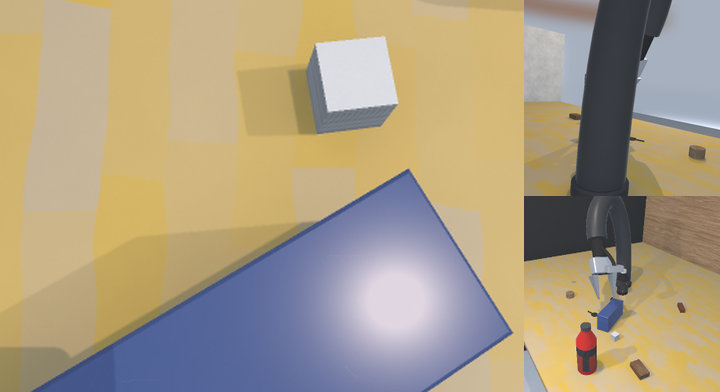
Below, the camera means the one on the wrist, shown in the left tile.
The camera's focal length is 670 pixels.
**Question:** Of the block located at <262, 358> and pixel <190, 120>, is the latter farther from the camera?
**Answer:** yes

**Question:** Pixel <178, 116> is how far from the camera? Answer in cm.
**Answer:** 23.8 cm

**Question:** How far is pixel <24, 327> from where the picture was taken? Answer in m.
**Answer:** 0.219 m

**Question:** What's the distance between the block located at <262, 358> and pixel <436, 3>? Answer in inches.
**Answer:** 6.5 in

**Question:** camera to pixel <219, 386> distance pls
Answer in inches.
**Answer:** 6.0 in

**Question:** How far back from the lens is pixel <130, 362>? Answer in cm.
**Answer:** 15.1 cm

